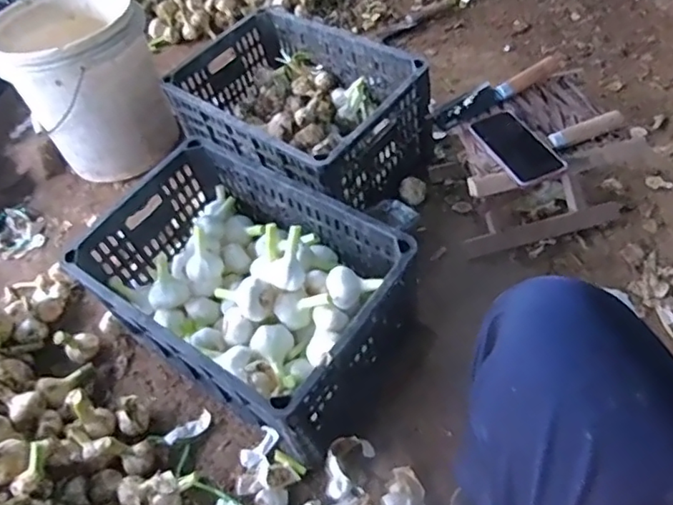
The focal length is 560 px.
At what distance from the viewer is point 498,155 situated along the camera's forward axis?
2.832 feet

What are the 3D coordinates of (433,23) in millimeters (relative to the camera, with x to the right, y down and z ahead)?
(261, -613, 1500)

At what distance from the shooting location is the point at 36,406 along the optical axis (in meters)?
0.879

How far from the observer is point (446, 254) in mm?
1001

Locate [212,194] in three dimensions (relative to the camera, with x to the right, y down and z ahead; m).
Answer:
(-0.224, -0.105, 1.004)

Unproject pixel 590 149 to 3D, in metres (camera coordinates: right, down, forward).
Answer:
(0.395, -0.160, 0.869)

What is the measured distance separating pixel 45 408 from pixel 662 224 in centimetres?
107.7

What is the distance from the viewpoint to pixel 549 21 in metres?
1.456

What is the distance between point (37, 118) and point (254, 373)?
774 mm

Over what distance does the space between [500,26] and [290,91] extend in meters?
0.672

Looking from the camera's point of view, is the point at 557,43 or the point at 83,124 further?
the point at 557,43

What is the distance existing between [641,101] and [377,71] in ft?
1.977

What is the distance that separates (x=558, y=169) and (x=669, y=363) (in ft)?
1.521

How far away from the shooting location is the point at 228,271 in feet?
3.085

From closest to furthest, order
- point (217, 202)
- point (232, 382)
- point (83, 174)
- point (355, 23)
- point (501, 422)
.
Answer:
point (501, 422) < point (232, 382) < point (217, 202) < point (83, 174) < point (355, 23)

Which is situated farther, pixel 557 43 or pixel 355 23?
pixel 355 23

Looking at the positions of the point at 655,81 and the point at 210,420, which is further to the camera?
the point at 655,81

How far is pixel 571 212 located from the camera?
97.7 centimetres

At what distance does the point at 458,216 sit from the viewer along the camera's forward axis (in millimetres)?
1040

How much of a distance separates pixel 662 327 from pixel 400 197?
483 millimetres

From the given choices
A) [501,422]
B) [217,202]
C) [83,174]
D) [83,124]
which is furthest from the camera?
[83,174]

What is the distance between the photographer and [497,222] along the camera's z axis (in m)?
1.005

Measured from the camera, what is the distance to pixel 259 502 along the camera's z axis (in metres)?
0.790
